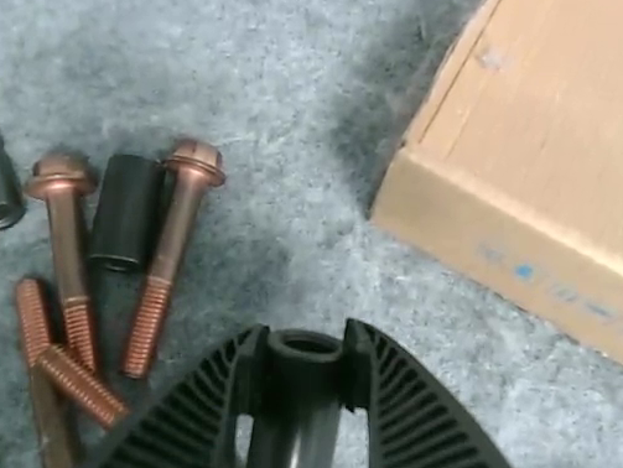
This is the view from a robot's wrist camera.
Identify the one closer to the camera: pixel (415, 268) or the held sleeve near (296, 432).
the held sleeve near (296, 432)
Pixel (172, 400) — depth? Roughly is fine.
~4 inches
Depth of pixel (515, 287) from the viewer? Roughly is fine.
~6 inches
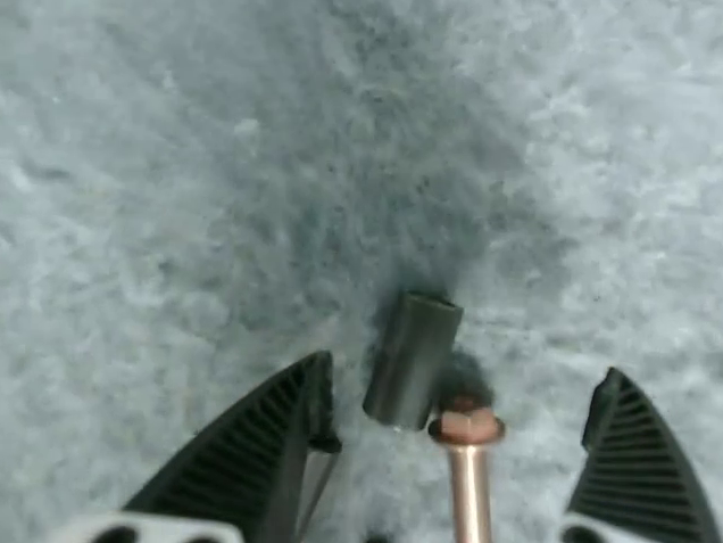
Pixel (656, 178) — depth? Roughly is fine.
~6 inches
Depth of the short dark sleeve near (415, 360) from the viewer? Roughly is fine.
~5 inches
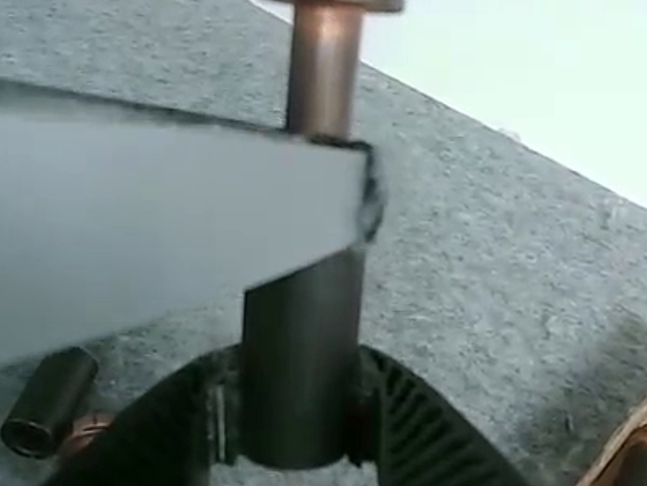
The dark sleeve near (296, 350) — depth? Roughly is fine.
~4 inches
Depth of pixel (582, 400) from the viewer? Roughly is fine.
~12 inches
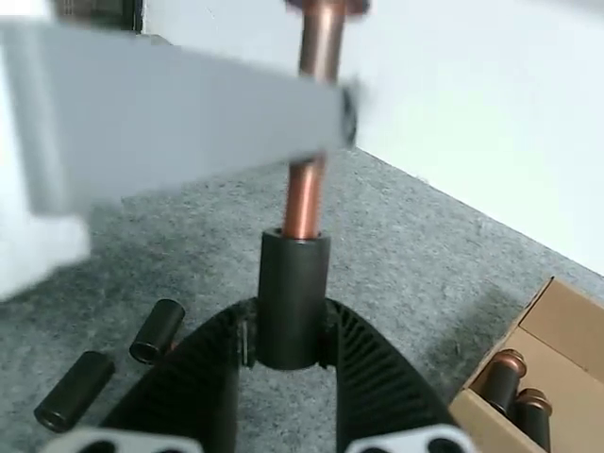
The black sleeve near (293, 297) — depth? Roughly is fine.
~5 inches
Depth of pixel (376, 296) from the viewer? Roughly is fine.
~12 inches
